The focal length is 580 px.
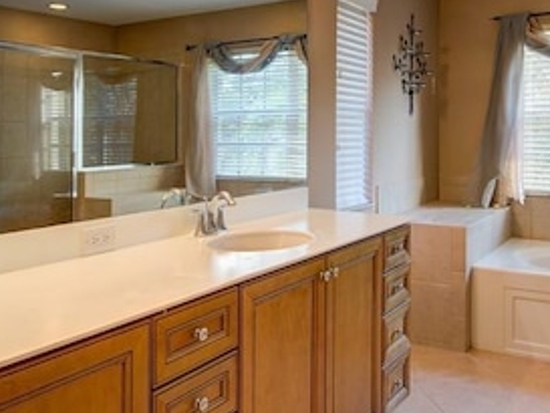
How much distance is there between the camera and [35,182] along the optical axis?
1.79 meters

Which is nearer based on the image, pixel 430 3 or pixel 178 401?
pixel 178 401

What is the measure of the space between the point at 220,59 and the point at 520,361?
7.82 ft

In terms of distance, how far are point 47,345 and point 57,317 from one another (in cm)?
16

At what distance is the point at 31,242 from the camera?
179 cm

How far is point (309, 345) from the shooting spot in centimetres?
195

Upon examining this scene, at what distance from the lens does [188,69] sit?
2323 mm

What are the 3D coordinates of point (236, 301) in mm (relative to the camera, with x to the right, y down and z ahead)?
(-95, 245, 1639)

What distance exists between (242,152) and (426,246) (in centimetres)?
150

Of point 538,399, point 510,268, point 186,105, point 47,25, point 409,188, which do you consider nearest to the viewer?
point 47,25

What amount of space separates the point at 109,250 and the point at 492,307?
2365 mm

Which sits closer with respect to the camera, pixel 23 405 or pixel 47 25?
pixel 23 405

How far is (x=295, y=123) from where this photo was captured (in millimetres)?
2720

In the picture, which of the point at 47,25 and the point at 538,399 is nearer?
the point at 47,25

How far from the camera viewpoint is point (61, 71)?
6.11 ft

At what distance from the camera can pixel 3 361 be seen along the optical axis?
1.11m

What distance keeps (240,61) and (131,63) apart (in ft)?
1.82

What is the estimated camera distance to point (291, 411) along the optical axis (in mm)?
1907

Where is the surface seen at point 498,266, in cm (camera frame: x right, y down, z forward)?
(135, 35, 344)

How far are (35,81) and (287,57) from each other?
120cm

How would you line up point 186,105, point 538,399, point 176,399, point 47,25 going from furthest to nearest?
1. point 538,399
2. point 186,105
3. point 47,25
4. point 176,399

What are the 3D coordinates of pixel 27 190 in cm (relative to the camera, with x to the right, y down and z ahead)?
(-71, -6, 177)

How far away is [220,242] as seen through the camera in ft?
7.35
